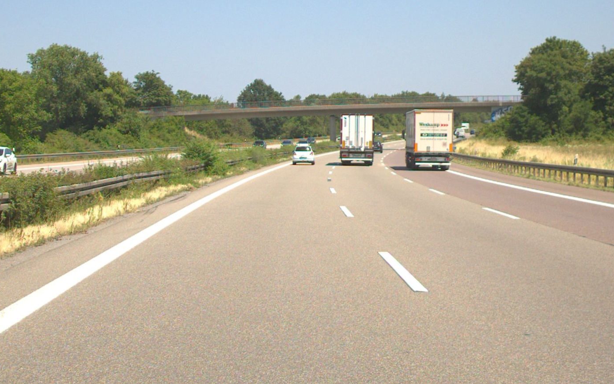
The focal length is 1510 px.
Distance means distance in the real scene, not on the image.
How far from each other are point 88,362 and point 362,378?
2015mm

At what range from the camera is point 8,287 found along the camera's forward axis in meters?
16.6

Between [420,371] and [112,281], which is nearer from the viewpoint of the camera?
[420,371]

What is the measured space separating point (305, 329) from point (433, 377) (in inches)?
105

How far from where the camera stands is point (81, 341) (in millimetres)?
11875

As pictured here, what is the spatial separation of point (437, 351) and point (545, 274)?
761 cm

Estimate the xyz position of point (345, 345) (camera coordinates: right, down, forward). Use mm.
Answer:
(301, 1191, 11872)

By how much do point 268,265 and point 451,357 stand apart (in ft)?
28.9

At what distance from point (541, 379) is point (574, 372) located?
0.35 metres

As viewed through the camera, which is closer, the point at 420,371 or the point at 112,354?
the point at 420,371

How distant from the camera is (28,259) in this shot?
68.5 ft

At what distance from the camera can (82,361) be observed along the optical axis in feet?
35.4

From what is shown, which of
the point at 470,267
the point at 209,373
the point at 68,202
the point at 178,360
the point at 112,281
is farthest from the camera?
the point at 68,202

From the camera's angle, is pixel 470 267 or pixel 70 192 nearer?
pixel 470 267

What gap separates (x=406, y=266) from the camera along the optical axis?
1992 centimetres

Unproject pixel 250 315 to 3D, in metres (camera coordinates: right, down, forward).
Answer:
(-0.52, 1.12, 13.92)

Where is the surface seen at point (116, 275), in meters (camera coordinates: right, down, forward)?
(-2.27, 0.98, 18.05)

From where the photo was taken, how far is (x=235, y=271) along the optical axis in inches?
745

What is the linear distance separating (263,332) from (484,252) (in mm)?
10630

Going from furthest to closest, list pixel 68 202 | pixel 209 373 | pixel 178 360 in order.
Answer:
pixel 68 202
pixel 178 360
pixel 209 373

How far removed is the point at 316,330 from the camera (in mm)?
12757

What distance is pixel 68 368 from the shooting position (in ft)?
34.5

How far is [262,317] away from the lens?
13652 mm
